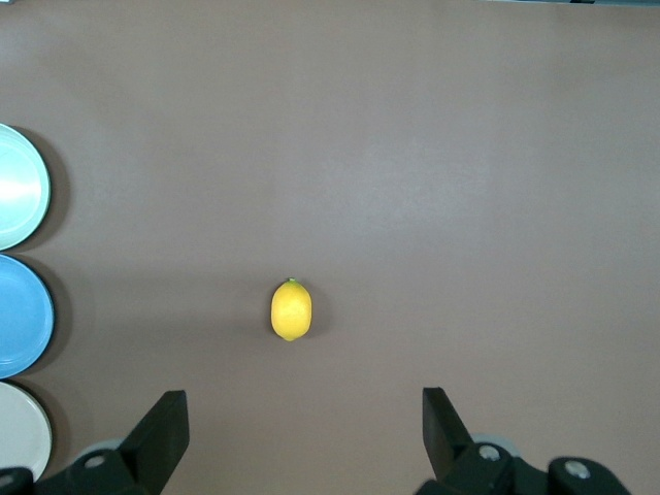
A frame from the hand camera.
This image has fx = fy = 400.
Question: How should I move, left or right, to get my gripper in line with the lemon located at (292, 301)?
Answer: It's left for the lemon located at (292, 301).

Question: How far is the lemon located at (292, 301) in front of your fingers, counting only the direction they point?
Answer: Approx. 0.414 m.

